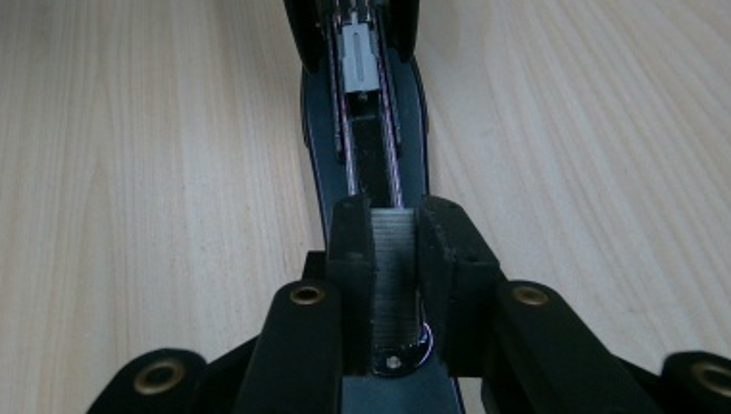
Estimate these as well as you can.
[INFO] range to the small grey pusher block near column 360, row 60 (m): 0.15
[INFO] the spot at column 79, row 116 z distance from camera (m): 0.20
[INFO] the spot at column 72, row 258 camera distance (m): 0.17
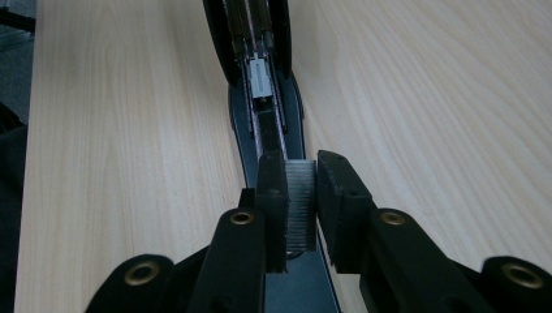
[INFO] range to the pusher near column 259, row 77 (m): 0.17
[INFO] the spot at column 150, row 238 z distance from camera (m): 0.19
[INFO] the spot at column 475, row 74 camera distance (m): 0.22
